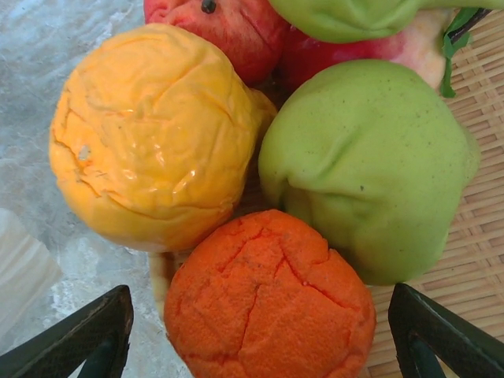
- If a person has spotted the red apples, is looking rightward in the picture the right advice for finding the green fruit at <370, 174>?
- Yes.
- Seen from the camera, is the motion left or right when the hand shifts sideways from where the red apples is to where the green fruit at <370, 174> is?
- Right.
